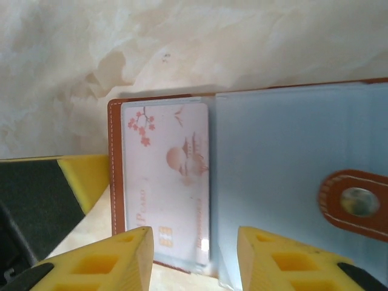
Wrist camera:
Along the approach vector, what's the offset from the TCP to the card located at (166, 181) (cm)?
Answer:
4.2 cm.
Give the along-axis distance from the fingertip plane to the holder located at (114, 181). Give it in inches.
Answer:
2.3 in.
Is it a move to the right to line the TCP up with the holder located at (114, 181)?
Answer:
No.
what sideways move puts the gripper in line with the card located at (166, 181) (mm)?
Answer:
Left by 16 mm.
